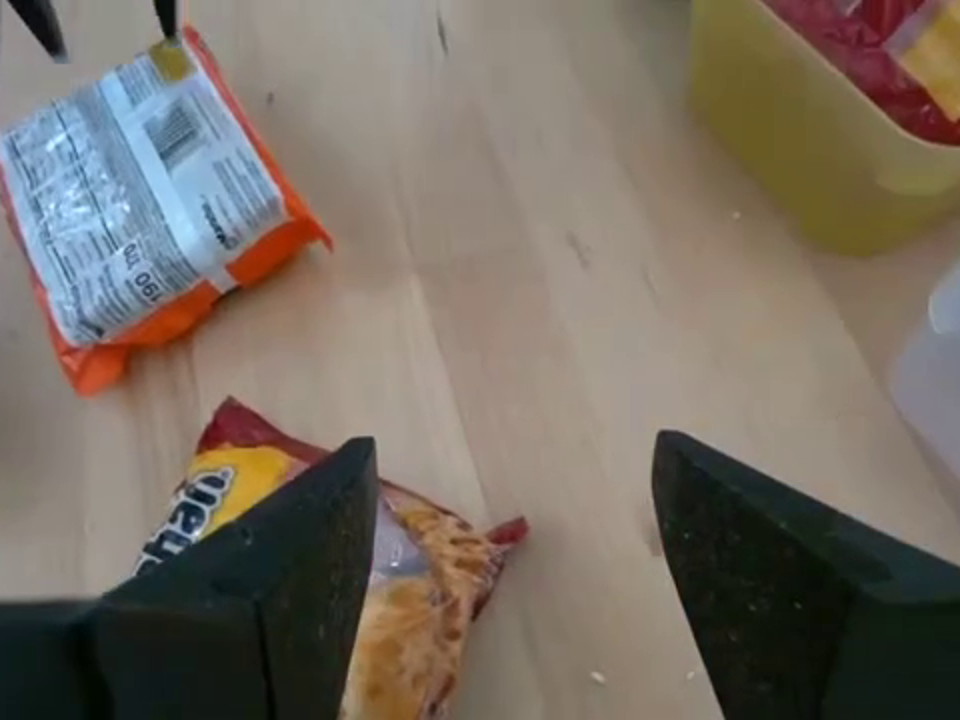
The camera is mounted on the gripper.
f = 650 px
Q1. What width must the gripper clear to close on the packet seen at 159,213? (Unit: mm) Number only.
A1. 99

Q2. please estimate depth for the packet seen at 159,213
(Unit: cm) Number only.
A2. 24.2

